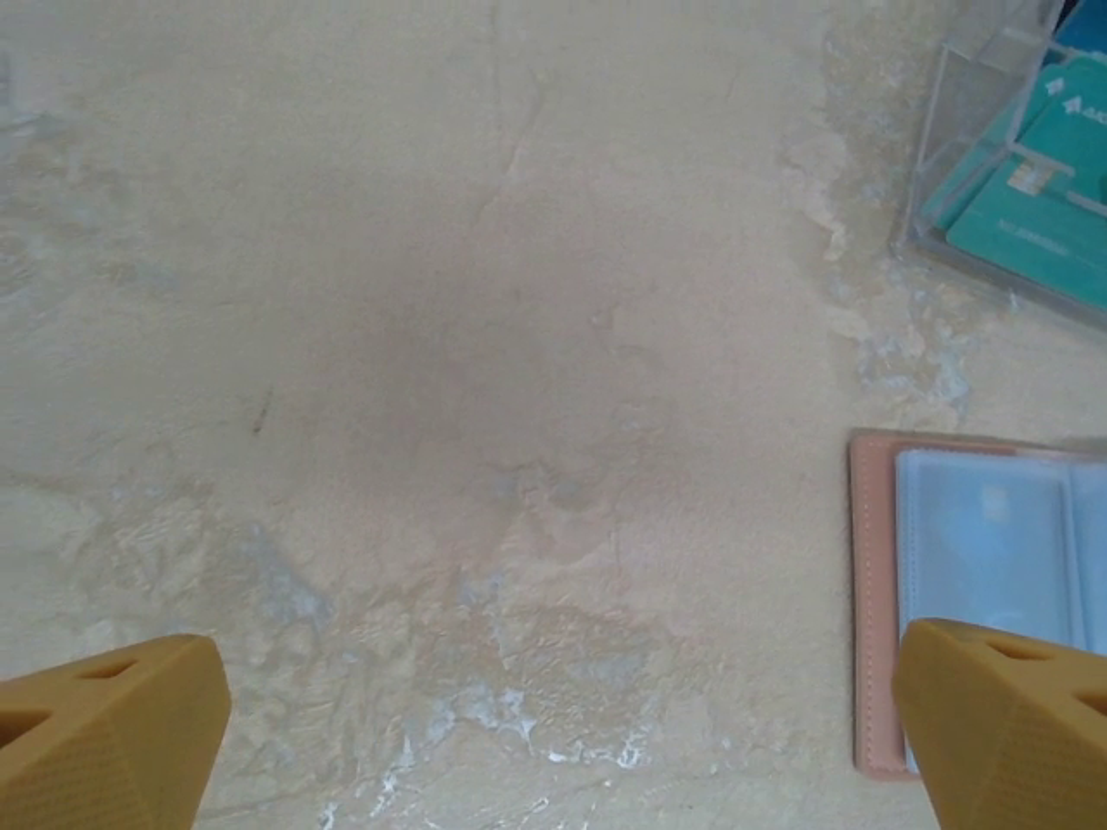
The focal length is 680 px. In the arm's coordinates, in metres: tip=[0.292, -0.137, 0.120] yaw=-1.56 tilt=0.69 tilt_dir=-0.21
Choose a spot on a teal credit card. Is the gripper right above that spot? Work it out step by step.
Teal credit card: at (1024, 225)
Spot straight below the gripper: (484, 606)
Error right in the image ≈ 0.170 m
Error up in the image ≈ 0.121 m
Image right, in the arm's axes = (cos(yaw), sin(yaw)) = (cos(-1.56), sin(-1.56)) = (0.011, -1.000)
Image up, in the arm's axes = (-sin(yaw), cos(yaw)) = (1.000, 0.011)
Move = error right · image right + error up · image up = 0.170 · (0.011, -1.000) + 0.121 · (1.000, 0.011) = (0.123, -0.169) m
Goal = tip + move = (0.292, -0.137) + (0.123, -0.169) = (0.415, -0.306) m
Distance to move = √(0.123² + (-0.169)²) = 0.209 m
Lined up (within 0.02 m)? 0.209 ≥ 0.02, so no
